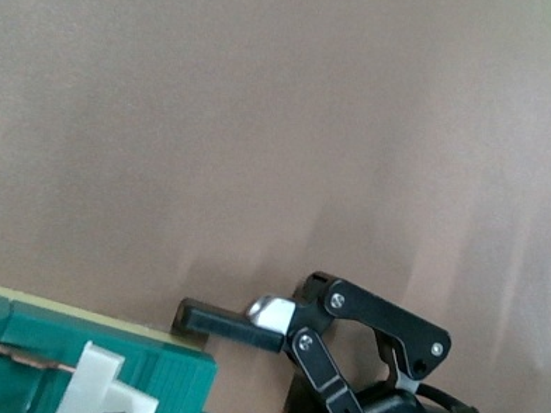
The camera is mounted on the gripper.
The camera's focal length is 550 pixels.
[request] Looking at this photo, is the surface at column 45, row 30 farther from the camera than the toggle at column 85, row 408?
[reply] Yes
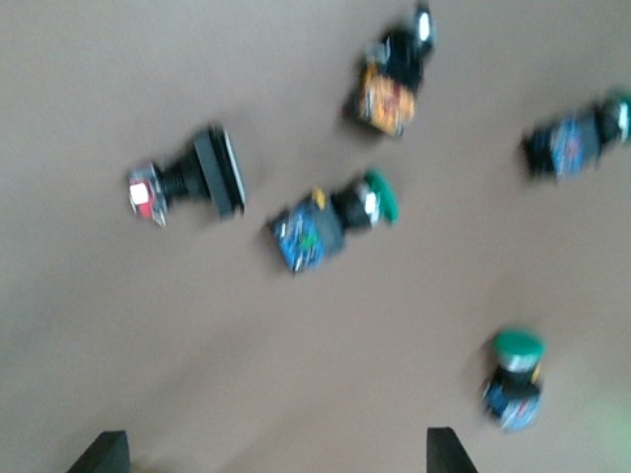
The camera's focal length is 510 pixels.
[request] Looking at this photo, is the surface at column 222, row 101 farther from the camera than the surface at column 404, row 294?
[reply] No
